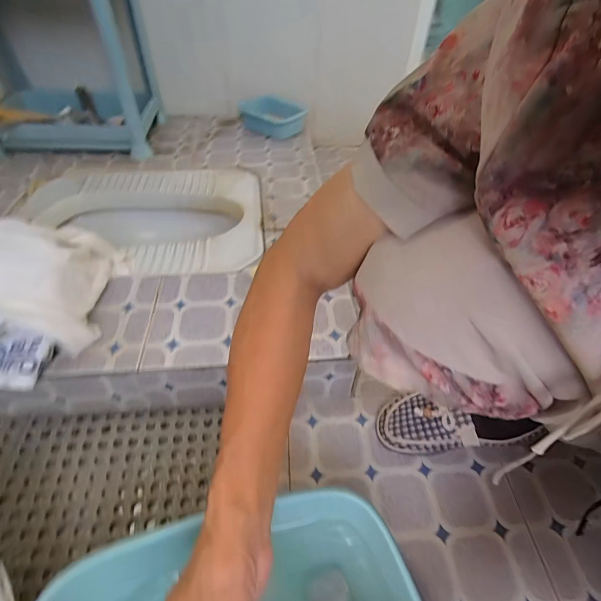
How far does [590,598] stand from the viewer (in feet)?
1.330

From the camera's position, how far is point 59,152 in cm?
90.0

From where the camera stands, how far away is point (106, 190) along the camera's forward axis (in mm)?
807

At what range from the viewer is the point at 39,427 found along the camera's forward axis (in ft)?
1.647

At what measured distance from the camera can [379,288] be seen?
23.9 centimetres

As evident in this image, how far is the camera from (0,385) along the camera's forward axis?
1.427ft

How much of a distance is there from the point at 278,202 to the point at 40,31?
2.262 feet

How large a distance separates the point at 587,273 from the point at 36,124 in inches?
42.15

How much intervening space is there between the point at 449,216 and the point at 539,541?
47.2 centimetres

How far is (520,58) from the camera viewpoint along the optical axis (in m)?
0.134

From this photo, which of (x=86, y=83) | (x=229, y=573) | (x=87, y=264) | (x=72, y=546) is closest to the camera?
(x=229, y=573)

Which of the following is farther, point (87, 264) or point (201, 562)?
point (87, 264)

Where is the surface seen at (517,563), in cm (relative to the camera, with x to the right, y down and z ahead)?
(25.9, 31.4, 42.5)

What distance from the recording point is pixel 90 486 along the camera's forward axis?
0.456 meters

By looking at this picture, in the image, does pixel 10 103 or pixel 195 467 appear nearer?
pixel 195 467

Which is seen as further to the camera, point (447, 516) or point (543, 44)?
point (447, 516)

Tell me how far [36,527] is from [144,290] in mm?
326

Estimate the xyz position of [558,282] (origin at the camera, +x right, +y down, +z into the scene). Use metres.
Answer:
(0.124, -0.009, 0.172)

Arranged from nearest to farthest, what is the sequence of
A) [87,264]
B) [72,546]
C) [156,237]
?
1. [72,546]
2. [87,264]
3. [156,237]

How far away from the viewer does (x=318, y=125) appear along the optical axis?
106.0 centimetres

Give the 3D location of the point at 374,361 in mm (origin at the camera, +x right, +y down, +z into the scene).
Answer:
(56, 46, 271)

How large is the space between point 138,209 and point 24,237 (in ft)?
1.203

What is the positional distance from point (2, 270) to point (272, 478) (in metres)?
0.416
